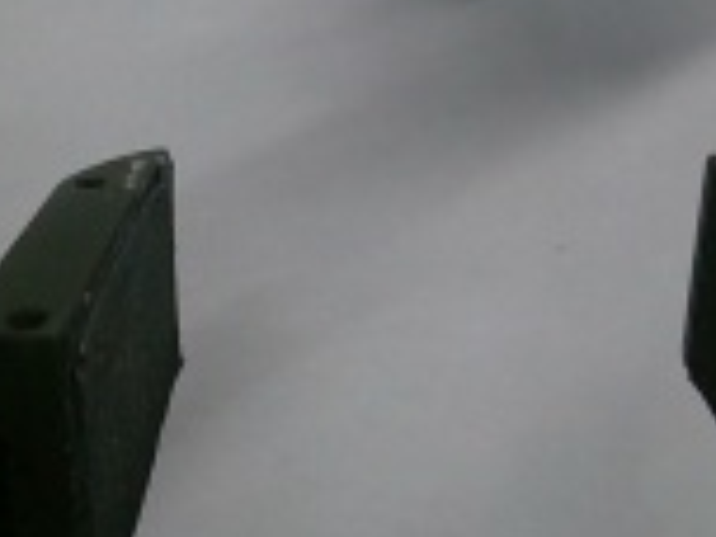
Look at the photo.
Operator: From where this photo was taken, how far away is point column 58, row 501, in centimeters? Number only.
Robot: 7.2
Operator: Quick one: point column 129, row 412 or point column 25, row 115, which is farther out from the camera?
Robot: point column 25, row 115
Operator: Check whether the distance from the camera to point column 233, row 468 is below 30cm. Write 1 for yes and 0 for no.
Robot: 1
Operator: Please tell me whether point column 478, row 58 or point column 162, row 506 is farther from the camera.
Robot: point column 478, row 58
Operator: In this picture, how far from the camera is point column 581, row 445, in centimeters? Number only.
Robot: 15.3
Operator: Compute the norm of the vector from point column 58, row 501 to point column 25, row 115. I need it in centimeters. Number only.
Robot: 8.4
